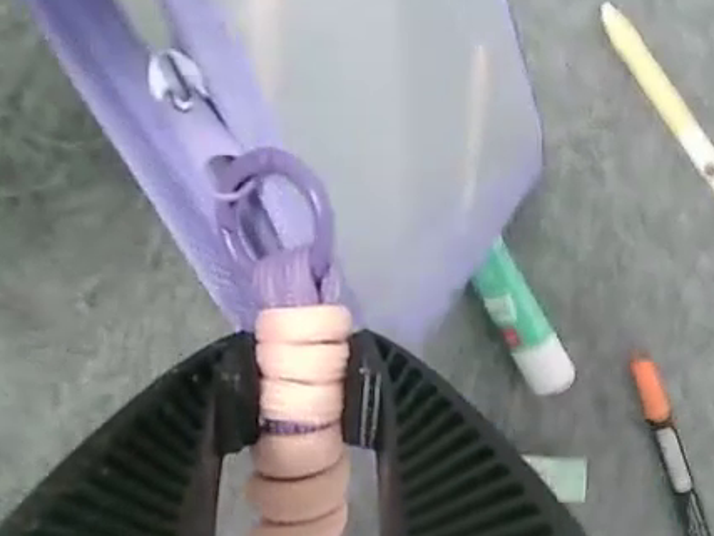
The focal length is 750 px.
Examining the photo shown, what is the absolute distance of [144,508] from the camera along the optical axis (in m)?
0.090

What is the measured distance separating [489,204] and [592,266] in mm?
56

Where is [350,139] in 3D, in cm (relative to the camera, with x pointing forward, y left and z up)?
(29.5, 0.3, 5.1)

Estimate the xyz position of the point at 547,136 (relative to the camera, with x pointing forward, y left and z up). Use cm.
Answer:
(32.0, -8.1, 5.6)

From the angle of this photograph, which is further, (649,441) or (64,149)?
(649,441)

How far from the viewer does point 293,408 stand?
12.1 centimetres

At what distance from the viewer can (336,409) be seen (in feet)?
0.408

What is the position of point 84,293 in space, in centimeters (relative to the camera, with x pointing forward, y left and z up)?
(27.0, 9.7, -0.9)

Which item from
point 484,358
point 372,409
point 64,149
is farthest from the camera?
point 484,358

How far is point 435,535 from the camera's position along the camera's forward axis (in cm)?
9.1

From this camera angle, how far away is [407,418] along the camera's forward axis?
11.3 centimetres

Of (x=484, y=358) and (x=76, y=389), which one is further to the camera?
(x=484, y=358)

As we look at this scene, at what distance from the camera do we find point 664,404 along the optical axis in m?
0.326

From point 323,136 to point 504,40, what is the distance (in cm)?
9.0

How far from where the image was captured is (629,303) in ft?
1.091

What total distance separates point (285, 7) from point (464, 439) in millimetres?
224

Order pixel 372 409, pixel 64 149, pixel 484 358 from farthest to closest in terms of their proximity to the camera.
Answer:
pixel 484 358, pixel 64 149, pixel 372 409

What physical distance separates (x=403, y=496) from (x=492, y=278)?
205mm

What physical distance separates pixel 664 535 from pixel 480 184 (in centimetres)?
17.6

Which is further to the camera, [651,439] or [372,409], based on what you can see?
[651,439]

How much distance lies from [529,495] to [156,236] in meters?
0.209

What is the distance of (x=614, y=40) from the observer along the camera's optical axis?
0.326 metres

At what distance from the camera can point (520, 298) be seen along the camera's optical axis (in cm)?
29.8
